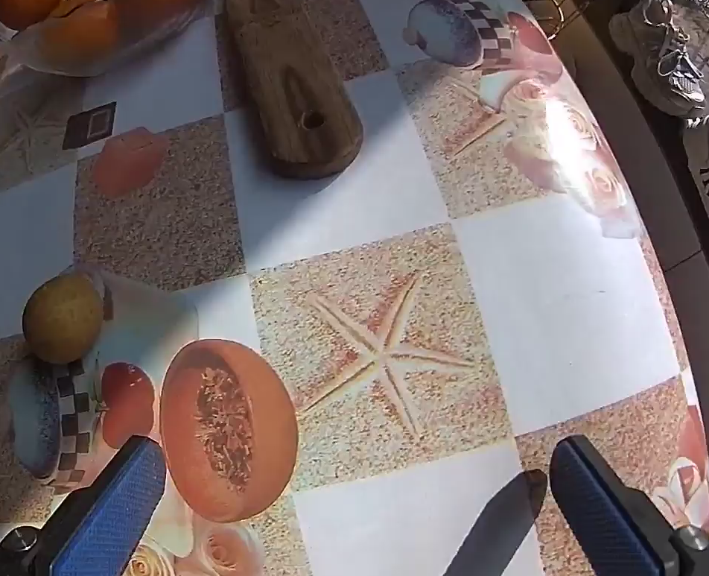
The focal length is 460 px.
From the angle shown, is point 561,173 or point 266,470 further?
point 561,173

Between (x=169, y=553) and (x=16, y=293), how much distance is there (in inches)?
4.34

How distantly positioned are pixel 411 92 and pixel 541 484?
14.6 centimetres

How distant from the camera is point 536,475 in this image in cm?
11.8

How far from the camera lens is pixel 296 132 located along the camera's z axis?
0.154 metres

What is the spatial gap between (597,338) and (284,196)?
0.114m

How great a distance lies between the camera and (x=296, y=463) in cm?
12.2

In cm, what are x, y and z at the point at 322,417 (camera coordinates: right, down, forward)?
(-0.9, 3.7, 12.7)

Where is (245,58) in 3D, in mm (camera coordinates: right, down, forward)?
(-45, -96, 170)

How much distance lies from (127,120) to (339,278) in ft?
0.385

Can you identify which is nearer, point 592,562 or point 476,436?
point 592,562

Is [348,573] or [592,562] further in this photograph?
[348,573]

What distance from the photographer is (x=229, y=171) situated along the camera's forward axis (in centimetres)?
15.8

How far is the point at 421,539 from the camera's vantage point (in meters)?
0.114

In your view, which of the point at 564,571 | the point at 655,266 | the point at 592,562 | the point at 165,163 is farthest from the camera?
the point at 165,163

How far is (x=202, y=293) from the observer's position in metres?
0.141

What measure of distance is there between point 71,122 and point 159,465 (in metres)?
0.157

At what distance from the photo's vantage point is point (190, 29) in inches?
7.49

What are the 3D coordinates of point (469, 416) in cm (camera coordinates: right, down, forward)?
(3.3, 3.7, 12.6)

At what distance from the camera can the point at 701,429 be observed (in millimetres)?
118

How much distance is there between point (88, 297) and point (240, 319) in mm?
48

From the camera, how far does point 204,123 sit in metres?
0.167

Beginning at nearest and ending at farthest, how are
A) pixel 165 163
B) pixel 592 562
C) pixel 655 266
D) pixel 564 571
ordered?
pixel 592 562 < pixel 564 571 < pixel 655 266 < pixel 165 163
